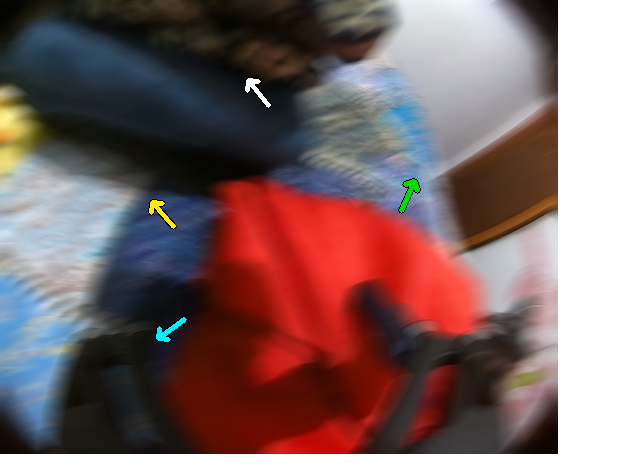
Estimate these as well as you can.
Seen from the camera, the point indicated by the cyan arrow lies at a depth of 6.1 cm.
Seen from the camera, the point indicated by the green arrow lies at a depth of 22.6 cm.
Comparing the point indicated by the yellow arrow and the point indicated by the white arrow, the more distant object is the point indicated by the yellow arrow.
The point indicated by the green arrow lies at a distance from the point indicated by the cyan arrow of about 28.9 cm.
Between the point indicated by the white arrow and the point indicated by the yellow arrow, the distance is 10.8 cm.
